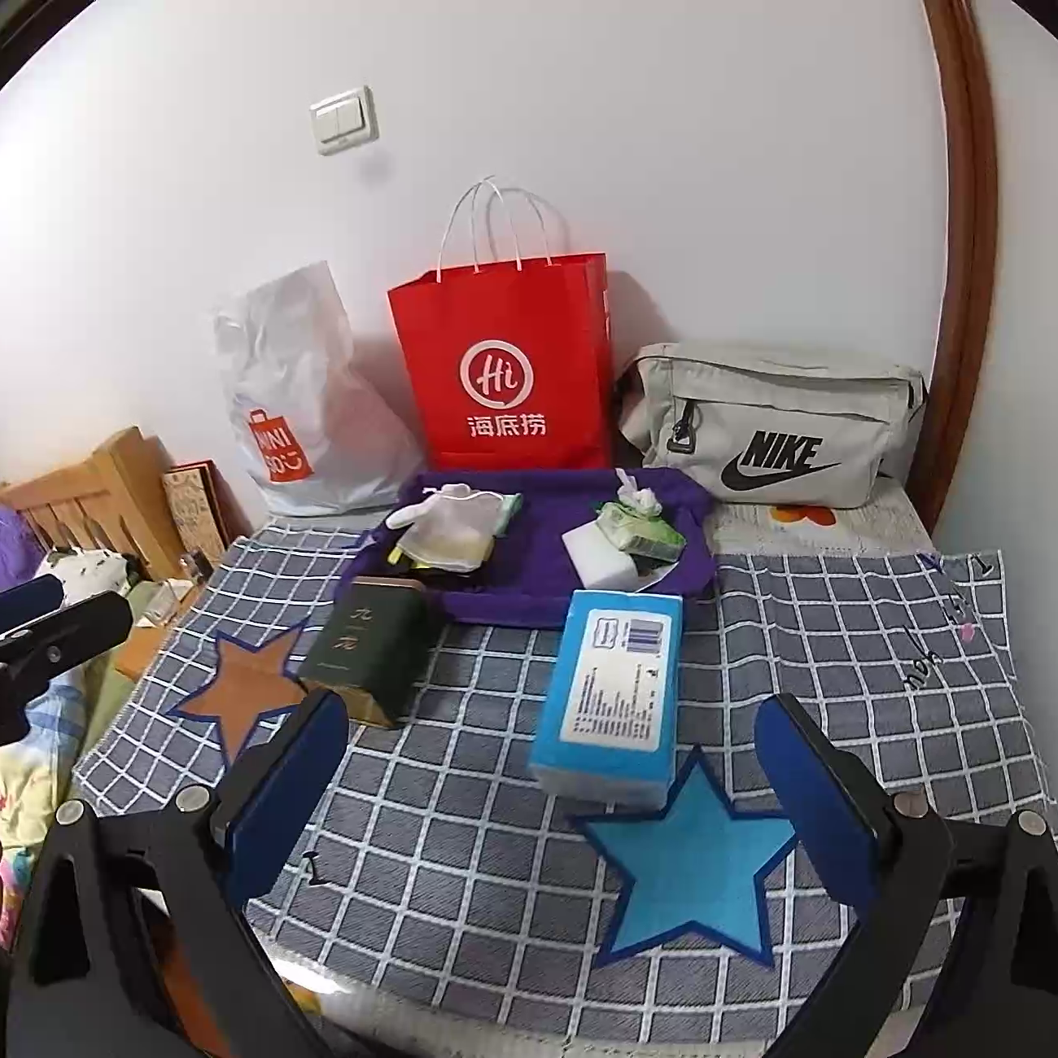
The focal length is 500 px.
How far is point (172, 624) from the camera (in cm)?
73.7
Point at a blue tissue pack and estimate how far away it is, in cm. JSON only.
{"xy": [607, 729], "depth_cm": 30.9}
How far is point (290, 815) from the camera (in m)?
0.077
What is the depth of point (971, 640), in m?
0.361
